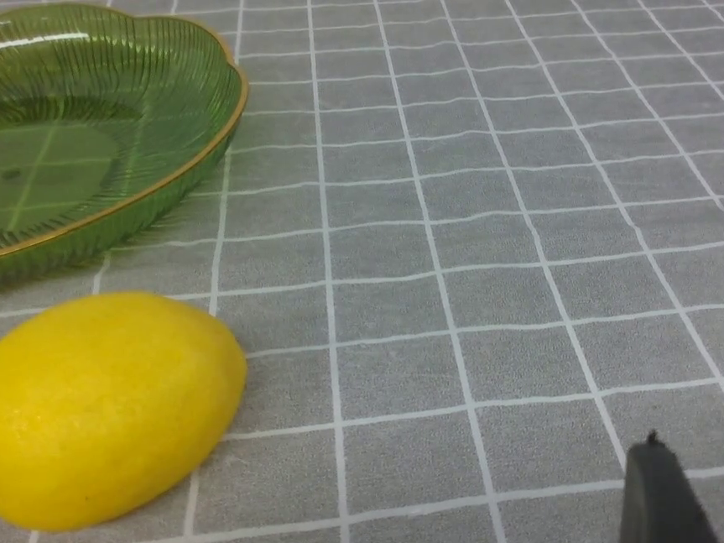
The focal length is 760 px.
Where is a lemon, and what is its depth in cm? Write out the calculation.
Pixel: (94, 405)
Edges: (34, 317), (141, 505)
Apparent span = √((141 - 34)² + (505 - 317)²) = 216 px
Real span ≈ 6.5 cm
Depth = focal length × real span / apparent span = 760 × 6.5 / 216 = 22.9 cm
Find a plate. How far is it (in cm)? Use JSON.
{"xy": [68, 103], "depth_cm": 44.0}
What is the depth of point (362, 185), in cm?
38.4
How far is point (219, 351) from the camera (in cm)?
25.0
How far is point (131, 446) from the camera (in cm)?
21.6
